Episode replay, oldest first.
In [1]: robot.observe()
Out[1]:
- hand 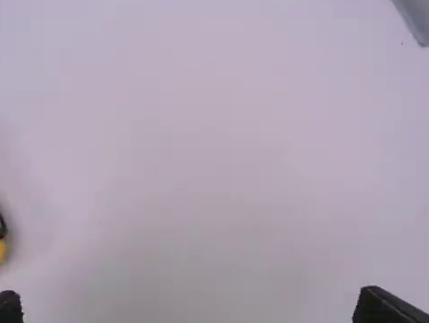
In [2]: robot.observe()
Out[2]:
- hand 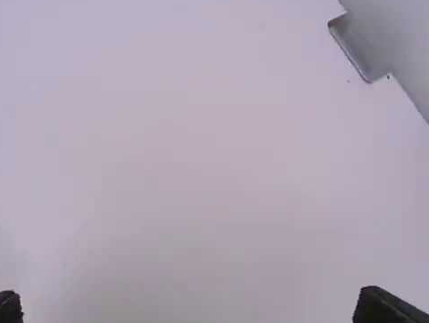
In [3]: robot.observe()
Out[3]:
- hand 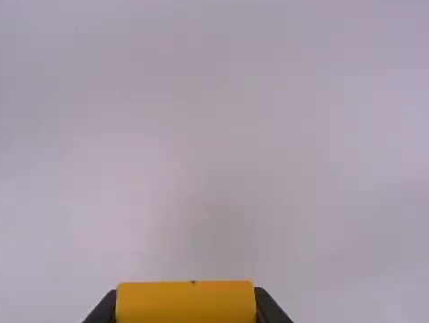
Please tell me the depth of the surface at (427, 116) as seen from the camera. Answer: about 22.4 cm
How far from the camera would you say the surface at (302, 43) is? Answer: about 22.4 cm
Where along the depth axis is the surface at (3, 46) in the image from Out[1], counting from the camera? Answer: about 20.9 cm
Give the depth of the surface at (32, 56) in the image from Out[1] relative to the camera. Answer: about 21.2 cm
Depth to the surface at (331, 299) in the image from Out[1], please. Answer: about 22.3 cm
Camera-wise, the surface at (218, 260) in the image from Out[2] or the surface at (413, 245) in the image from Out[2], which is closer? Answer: the surface at (218, 260) in the image from Out[2]
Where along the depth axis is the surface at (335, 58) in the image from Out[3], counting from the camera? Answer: about 22.5 cm
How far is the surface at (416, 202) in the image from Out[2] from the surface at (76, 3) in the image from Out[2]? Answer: about 30.4 cm
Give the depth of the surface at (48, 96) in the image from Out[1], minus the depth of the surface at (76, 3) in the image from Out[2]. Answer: -4.8 cm
